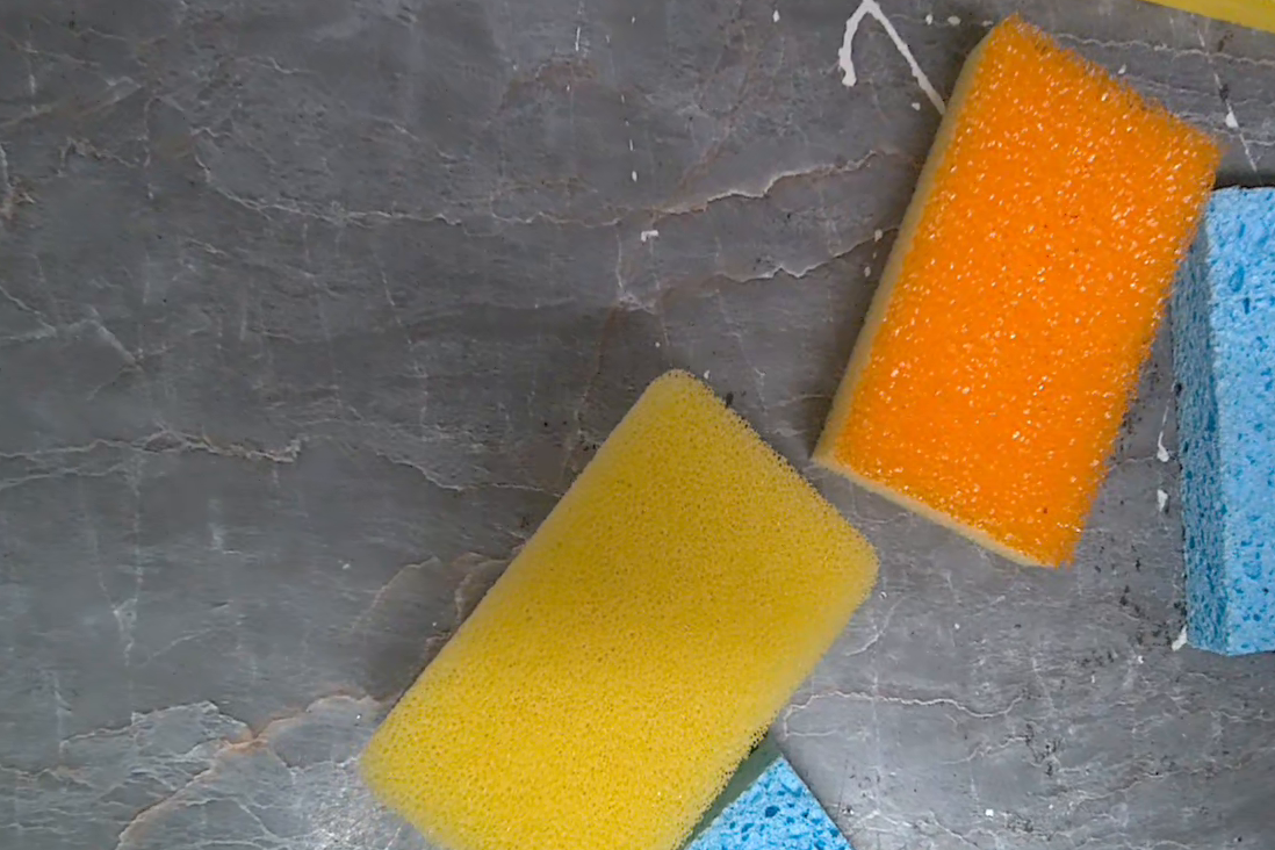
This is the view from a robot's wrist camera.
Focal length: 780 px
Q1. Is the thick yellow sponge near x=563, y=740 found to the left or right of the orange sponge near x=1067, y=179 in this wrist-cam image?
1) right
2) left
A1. 2

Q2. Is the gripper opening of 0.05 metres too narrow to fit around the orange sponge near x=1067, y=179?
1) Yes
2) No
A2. 1

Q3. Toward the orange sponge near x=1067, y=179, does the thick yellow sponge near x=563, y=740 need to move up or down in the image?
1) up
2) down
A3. 1

